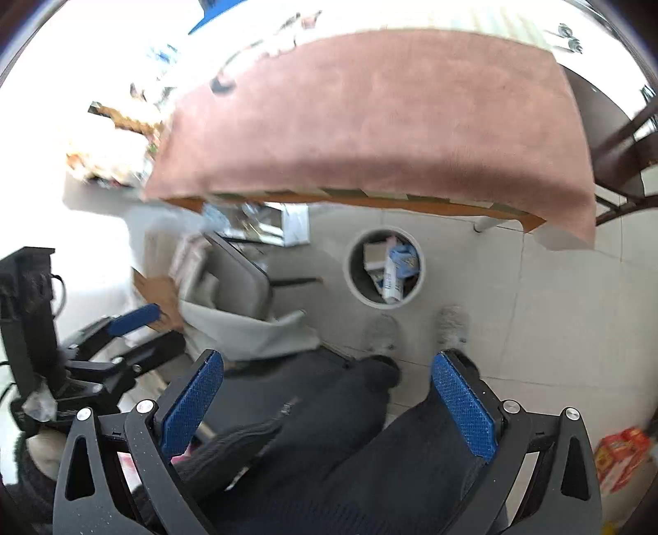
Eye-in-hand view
How far away does the point at <343, 365> sit from the point where this was shot, in mm? Roughly is fine. Reply in plain English.
Maybe 1044 mm.
So which is further, the point at <515, 117> or the point at <234, 77>? Reply in plain English.
The point at <234, 77> lies farther out.
For the point at <277, 273> and the point at <471, 262>, whose distance to the camera is larger? Reply in plain English.
The more distant is the point at <277, 273>.
Find the depth of the point at <296, 110>. I need it in mm. Roughly is fine. Reply in plain English.
Roughly 348 mm.
What's the camera depth reading for the point at <370, 138>, in mm? Roughly is fine. Reply in plain English.
Close to 304 mm.
Estimate how far the point at <296, 110> lies from the point at <370, 138> in the physical scene. I need it in mm. Roughly is fine. Reply in plain English.
It comes to 146 mm.
